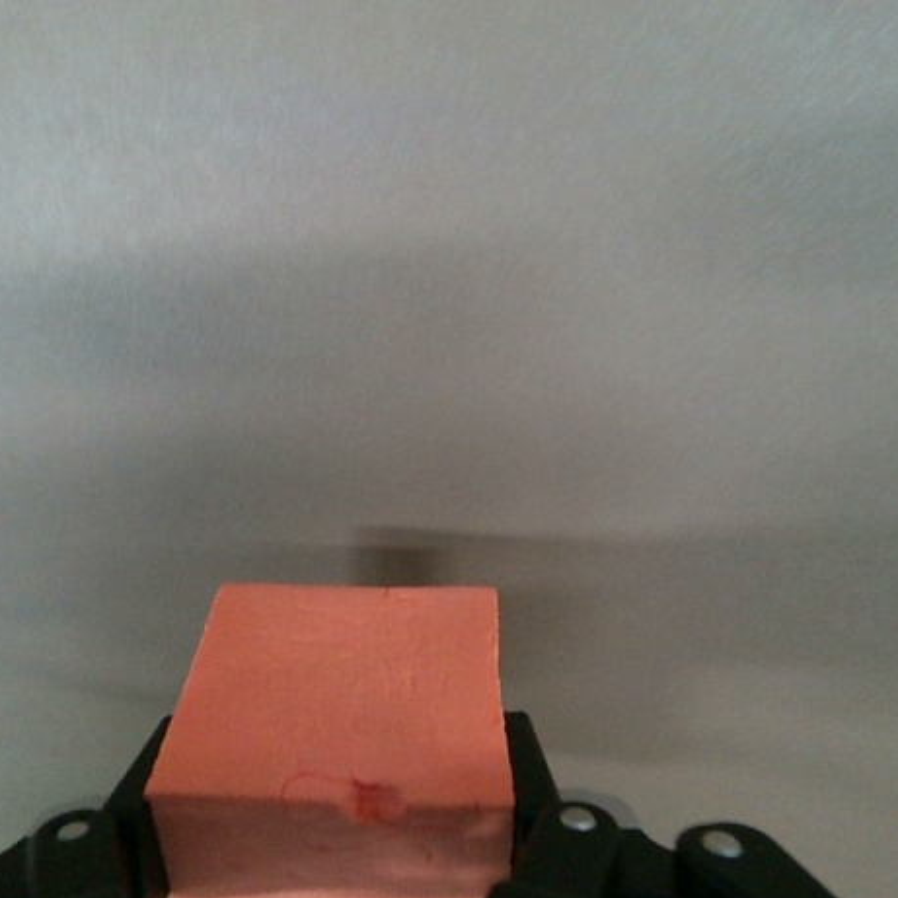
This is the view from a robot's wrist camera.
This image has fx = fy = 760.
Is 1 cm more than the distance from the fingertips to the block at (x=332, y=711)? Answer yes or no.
No
